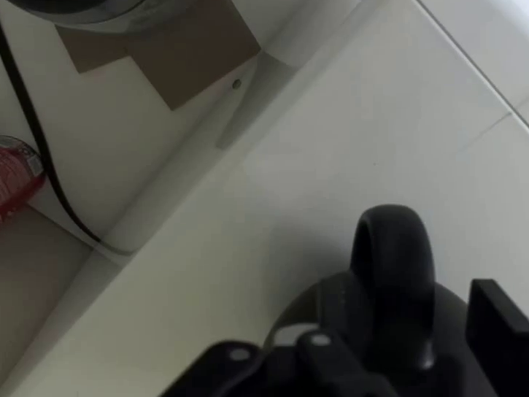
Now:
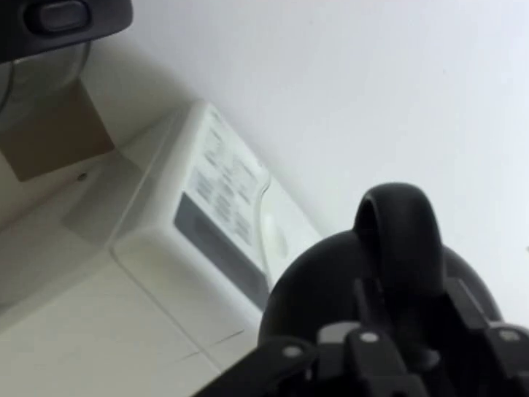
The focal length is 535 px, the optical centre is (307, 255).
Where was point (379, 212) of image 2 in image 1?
moved
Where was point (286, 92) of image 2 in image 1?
out of view
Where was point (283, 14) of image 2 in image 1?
out of view
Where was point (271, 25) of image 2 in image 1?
out of view
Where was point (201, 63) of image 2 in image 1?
out of view
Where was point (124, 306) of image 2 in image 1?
[417, 55]
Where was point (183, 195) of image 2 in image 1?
out of view
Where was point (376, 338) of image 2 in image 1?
on the gripper
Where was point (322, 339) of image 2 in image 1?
on the gripper
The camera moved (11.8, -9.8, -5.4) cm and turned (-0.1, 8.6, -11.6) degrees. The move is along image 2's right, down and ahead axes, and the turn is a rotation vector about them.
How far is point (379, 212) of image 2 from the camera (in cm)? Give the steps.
In image 1: it moved, so can't triangulate
Depth: about 16.9 cm
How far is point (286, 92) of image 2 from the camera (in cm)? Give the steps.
In image 1: out of view, so can't triangulate
Depth: about 52.5 cm
